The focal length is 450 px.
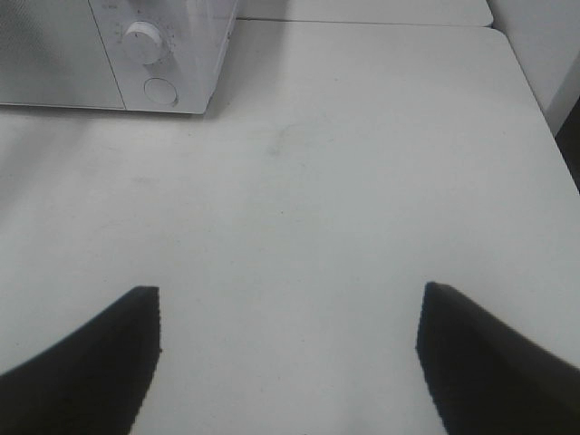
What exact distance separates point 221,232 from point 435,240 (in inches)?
7.96

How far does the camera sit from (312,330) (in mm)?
369

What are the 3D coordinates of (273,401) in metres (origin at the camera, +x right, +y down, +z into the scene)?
(-0.012, 0.148, 0.335)

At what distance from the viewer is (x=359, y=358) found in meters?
0.355

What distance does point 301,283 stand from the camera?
0.397 metres

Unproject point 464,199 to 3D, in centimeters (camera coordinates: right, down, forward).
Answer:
(17.6, -0.1, 45.9)

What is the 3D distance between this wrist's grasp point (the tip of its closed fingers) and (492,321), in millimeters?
49

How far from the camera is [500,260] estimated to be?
0.413 meters

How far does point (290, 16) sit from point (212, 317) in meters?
0.487

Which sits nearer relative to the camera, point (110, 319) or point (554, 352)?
point (110, 319)

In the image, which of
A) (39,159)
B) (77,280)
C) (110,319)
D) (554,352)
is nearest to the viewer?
(110,319)

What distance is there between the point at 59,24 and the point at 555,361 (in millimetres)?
497

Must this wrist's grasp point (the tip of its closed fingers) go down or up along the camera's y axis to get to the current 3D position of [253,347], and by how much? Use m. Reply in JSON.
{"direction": "down", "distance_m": 0.086}

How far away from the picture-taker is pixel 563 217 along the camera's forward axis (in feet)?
1.465

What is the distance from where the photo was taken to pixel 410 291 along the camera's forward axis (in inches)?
15.46

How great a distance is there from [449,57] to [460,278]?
347mm

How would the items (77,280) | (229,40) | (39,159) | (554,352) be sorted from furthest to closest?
1. (229,40)
2. (39,159)
3. (77,280)
4. (554,352)

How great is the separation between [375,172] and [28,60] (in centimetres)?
38.4

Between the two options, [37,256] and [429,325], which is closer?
[429,325]

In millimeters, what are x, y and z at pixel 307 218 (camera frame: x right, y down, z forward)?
(18, 18, 442)

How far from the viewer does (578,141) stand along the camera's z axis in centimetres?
53.3

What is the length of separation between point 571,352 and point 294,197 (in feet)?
0.882

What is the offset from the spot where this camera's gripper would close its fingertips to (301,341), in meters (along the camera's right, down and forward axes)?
(0.009, 0.082, 0.244)

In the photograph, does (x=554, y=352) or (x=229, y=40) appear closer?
(x=554, y=352)

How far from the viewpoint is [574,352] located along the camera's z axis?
0.359 metres

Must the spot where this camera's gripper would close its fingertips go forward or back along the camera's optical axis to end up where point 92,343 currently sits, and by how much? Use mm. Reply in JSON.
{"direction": "back", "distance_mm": 34}

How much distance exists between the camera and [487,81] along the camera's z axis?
0.585 meters
